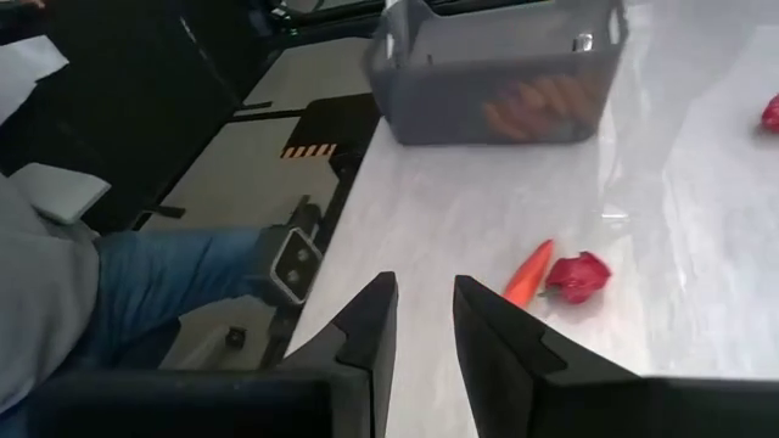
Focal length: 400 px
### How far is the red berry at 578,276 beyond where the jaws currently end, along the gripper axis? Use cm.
10.0

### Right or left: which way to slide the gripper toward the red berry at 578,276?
right

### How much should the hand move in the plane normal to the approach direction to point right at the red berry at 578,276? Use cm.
right: 9.4 and down: 5.2

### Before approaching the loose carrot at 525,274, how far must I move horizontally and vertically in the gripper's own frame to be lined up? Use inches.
right: 2.8 and down: 2.4

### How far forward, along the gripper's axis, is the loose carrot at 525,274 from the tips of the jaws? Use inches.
4.7

